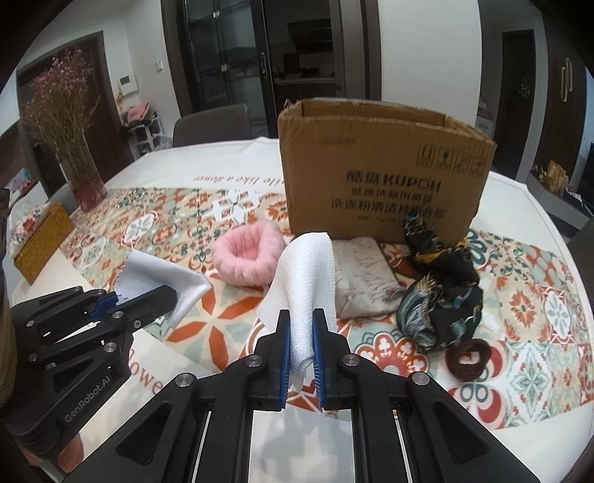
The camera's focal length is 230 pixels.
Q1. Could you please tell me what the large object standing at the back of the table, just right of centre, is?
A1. A cardboard box

Q2. Is the spot at pixel (240, 211) more in the foreground than the spot at pixel (388, 201)? Return JSON.
A2. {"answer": false}

Q3. Need the farther of the spot at pixel (452, 206) and the spot at pixel (149, 130) from the camera. Return JSON.
A3. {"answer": "spot at pixel (149, 130)"}

Q4. So how far away from us is the tiled-pattern tablecloth near (238, 327) in this picture, in inches? Return JSON.
A4. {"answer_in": 8.5}

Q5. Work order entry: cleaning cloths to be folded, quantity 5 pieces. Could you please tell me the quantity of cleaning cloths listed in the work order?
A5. 5 pieces

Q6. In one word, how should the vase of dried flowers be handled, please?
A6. Gently

Q7. Depth reading at the spot at pixel (384, 286), in inches? Return JSON.
A7. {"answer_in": 8.7}

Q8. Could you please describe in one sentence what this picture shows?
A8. Black robotic grippers hold white cloths over a table with a colourful patterned covering, where a cardboard box, a fluffy pink ring and some fabric items are laid out in a home interior.

